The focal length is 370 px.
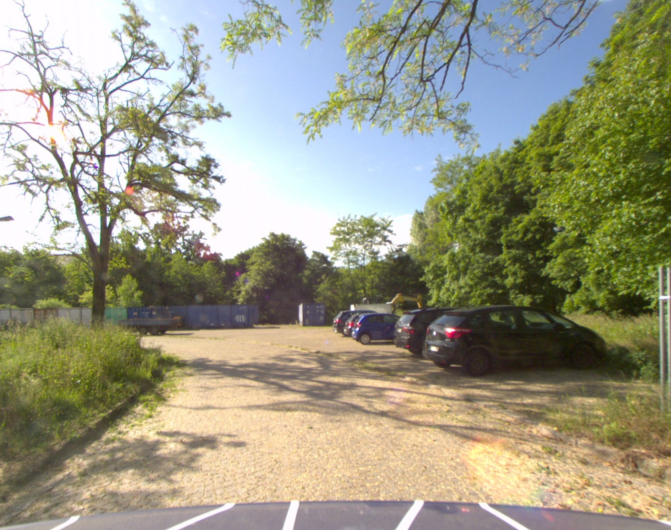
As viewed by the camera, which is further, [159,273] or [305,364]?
[159,273]

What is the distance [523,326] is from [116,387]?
9290 millimetres

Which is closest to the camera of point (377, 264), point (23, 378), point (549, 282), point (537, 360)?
point (23, 378)

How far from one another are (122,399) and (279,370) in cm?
500

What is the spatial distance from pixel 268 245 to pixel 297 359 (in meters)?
42.6

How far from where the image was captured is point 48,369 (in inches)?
209

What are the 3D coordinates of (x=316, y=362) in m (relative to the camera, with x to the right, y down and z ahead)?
(-0.71, 3.31, 12.17)

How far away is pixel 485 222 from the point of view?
31609 mm

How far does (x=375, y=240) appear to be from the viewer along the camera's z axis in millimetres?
58665

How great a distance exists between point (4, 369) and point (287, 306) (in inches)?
2017

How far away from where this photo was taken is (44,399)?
4.60 m

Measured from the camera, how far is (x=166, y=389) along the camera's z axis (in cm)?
808

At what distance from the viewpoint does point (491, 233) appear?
3101cm

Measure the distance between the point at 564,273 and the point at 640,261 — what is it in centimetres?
901

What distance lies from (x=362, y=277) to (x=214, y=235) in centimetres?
3672

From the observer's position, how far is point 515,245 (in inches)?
1219

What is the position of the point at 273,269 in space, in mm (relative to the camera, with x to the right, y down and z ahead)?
(-9245, 712, 52769)

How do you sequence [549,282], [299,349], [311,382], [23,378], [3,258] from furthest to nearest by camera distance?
[3,258], [549,282], [299,349], [311,382], [23,378]

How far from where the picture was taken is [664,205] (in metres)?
13.6

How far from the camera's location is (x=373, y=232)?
58463 mm

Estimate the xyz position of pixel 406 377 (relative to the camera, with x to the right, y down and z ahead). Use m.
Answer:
(1.76, 2.89, 9.32)

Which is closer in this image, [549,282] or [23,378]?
[23,378]
